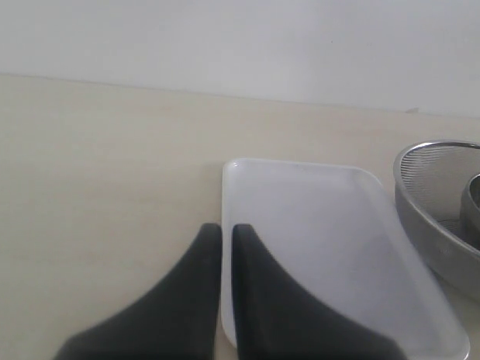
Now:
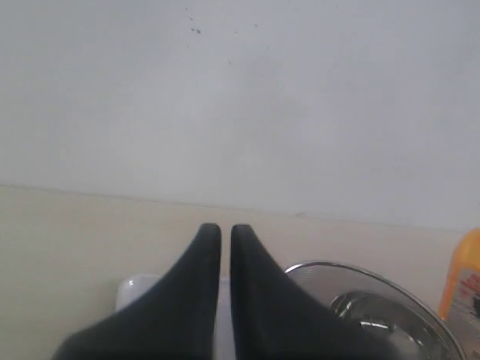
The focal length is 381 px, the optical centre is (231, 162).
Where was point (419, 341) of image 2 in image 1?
out of view
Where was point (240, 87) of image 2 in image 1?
out of view
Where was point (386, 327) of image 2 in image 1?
out of view
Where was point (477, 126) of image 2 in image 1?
out of view
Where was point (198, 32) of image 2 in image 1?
out of view
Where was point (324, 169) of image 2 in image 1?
[442, 52]
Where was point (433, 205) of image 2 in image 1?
out of view
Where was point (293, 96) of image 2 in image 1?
out of view
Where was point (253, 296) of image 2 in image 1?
on the gripper
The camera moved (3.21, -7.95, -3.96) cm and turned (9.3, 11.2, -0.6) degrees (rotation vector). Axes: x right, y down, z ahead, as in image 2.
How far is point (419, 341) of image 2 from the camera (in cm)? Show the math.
Same point in image 1: out of view, so can't triangulate
Estimated depth: about 45.0 cm
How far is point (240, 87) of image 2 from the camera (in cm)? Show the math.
Same point in image 1: out of view, so can't triangulate
Estimated depth: about 62.1 cm
